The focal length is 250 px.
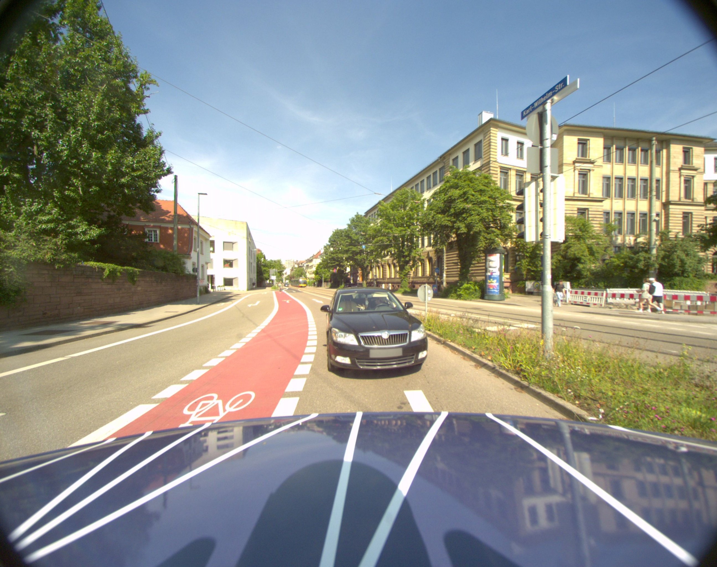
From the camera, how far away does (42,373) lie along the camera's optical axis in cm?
519

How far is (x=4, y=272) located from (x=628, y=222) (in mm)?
50998

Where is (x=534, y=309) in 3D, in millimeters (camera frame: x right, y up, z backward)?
(10970, -1476, -15826)

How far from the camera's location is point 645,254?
18.3m

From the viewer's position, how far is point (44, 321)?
9400 mm

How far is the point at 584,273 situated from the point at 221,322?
28570 millimetres

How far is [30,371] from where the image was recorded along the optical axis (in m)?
5.40

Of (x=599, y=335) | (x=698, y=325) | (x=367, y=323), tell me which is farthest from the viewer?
(x=698, y=325)

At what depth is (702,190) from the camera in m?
34.0

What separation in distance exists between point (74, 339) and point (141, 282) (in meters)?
8.90

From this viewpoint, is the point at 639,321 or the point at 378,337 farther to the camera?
the point at 639,321

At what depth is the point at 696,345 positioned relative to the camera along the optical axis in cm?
663

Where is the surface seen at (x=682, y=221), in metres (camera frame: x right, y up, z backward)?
(41.66, 8.29, -32.53)

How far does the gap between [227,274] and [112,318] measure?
39.1 m

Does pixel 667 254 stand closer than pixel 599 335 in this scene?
No

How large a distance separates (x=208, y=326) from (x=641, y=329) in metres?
16.3

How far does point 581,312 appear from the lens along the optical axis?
1406 centimetres

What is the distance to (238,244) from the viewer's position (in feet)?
162

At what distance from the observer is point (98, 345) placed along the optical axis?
304 inches

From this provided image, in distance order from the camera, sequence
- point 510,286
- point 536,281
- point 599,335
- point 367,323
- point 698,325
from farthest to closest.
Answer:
point 510,286 > point 536,281 > point 698,325 > point 599,335 > point 367,323

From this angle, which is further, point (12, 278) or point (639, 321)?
point (639, 321)

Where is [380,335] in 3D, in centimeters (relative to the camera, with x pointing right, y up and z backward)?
(33, -80, -403)

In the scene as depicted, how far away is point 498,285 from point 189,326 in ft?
70.9
